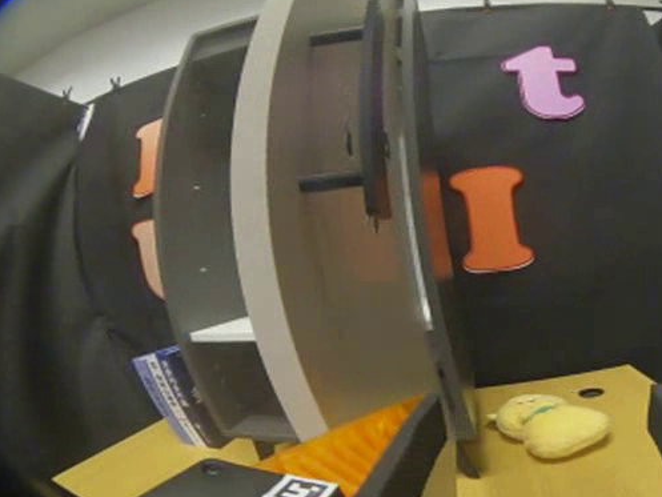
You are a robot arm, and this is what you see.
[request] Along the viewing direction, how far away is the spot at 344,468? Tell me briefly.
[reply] From where the picture was taken, the spot at 344,468 is about 10.8 centimetres away.
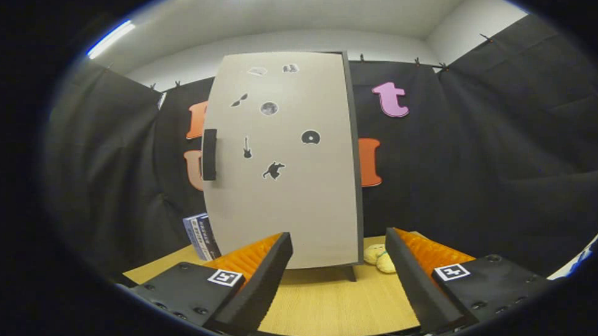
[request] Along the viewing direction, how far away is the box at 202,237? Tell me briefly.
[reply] From where the picture was taken, the box at 202,237 is about 82.3 centimetres away.
